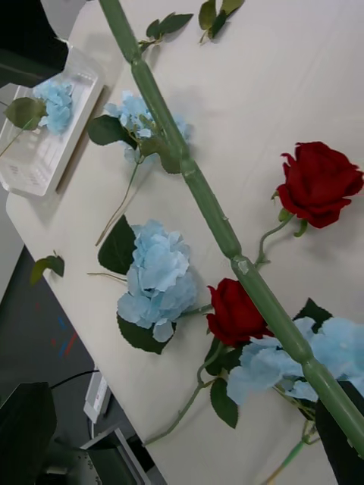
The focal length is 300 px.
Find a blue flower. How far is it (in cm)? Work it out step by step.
Location: (58, 101)
Endpoints: (52, 81), (52, 132)
Size in the image = 132 - 81 = 51 px
Physical size ≈ 13.8 cm
Depth = focal length · physical size / size in the image = 300 · 13.8 / 51 = 81.2 cm
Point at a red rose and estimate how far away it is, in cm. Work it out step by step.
Location: (318, 184)
Endpoints: (287, 161), (345, 205)
Size in the image = √((345 - 287)² + (205 - 161)²) = 73 px
Physical size ≈ 7.3 cm
Depth = focal length · physical size / size in the image = 300 · 7.3 / 73 = 30.0 cm
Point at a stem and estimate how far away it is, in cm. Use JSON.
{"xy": [261, 258], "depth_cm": 37.2}
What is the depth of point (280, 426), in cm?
32.4
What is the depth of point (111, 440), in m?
0.708
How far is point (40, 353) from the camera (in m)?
2.157
